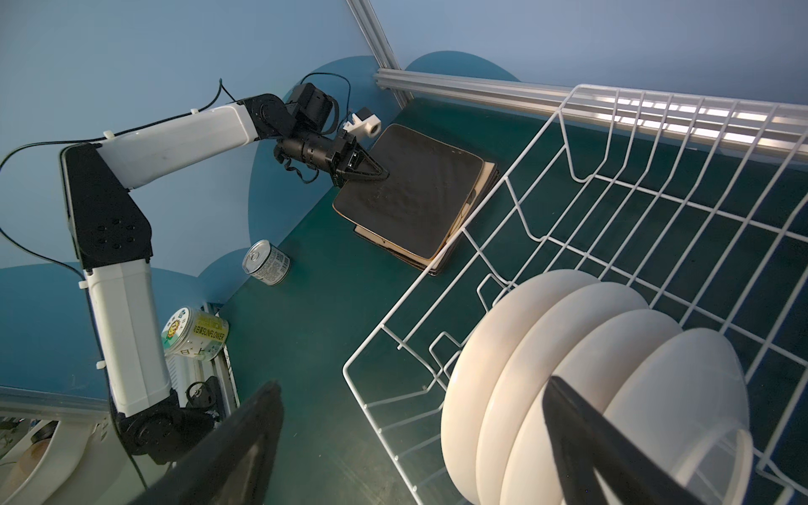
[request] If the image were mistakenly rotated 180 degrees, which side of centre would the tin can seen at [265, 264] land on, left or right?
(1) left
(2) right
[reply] (2)
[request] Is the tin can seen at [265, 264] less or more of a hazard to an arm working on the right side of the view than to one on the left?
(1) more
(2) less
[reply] (2)
